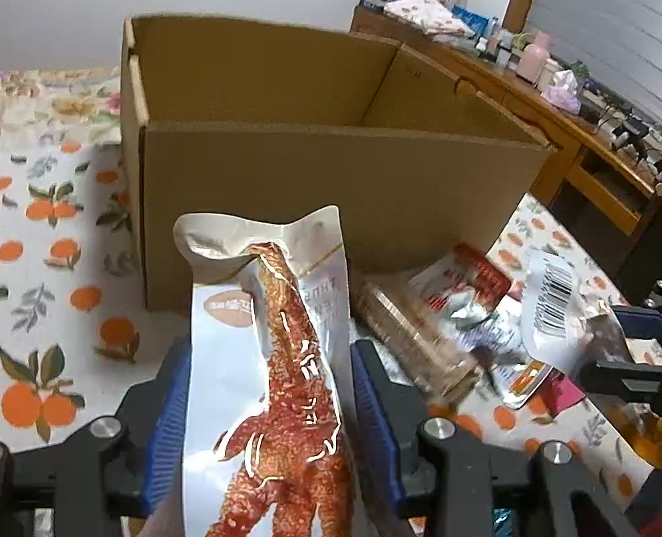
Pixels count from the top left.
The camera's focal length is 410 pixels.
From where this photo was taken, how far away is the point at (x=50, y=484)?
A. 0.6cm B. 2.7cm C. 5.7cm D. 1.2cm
C
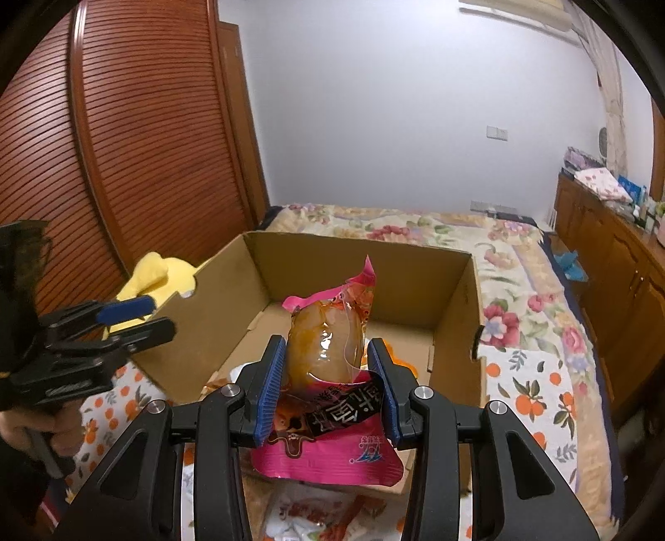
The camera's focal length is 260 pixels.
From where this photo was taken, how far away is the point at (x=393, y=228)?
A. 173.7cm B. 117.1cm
B
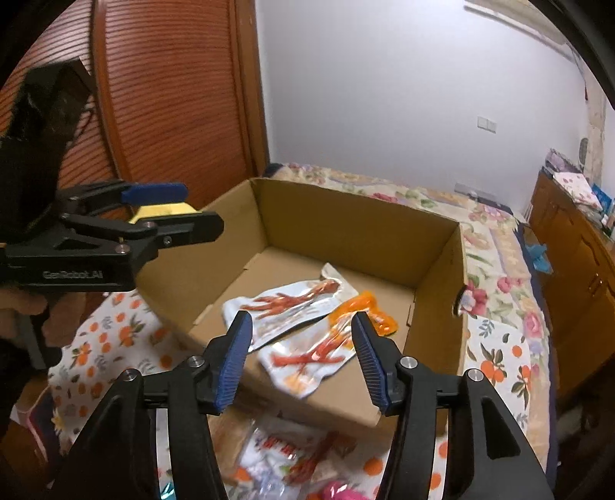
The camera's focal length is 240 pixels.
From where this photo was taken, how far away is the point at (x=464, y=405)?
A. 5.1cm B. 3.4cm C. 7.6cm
A
